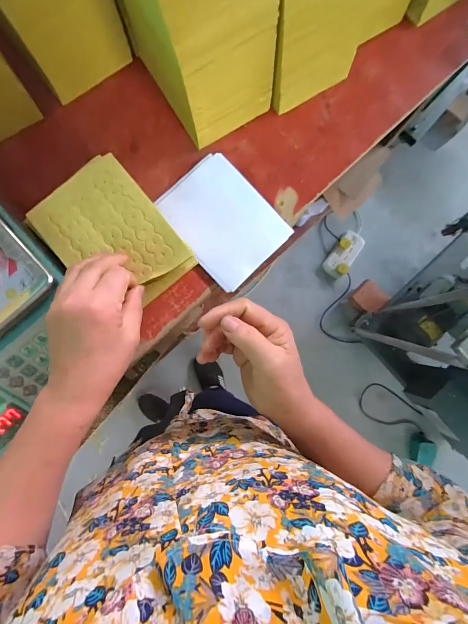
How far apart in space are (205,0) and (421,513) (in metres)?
0.522

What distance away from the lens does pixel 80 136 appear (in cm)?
42.4

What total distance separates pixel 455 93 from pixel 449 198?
0.379m

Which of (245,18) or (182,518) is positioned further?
(245,18)

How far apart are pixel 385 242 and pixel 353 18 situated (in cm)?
113.9

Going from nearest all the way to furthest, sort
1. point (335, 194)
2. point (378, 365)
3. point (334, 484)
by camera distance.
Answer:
point (334, 484) < point (335, 194) < point (378, 365)

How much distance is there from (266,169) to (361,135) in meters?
0.146

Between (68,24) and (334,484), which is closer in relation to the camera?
(334,484)

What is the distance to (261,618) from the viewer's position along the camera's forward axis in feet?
0.475

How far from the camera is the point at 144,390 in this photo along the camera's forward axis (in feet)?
4.107

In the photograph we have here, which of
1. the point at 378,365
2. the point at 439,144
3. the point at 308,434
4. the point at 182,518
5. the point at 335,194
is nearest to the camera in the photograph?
the point at 182,518

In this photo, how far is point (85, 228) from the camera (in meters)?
0.348

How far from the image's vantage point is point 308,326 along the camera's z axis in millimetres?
1357

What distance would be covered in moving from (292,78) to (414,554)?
49.5 centimetres

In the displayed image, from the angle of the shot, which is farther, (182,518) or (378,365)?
(378,365)

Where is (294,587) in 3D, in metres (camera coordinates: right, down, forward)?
(0.031, 0.141, 0.159)

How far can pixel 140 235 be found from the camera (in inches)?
13.63

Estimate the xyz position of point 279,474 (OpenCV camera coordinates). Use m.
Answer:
(0.033, 0.121, 0.230)

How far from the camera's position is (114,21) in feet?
1.279

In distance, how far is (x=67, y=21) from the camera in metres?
0.366

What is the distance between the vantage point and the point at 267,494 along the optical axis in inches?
8.33

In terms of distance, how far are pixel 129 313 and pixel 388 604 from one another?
27.1 centimetres

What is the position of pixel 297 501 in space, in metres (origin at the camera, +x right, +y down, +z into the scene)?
(0.042, 0.125, 0.205)
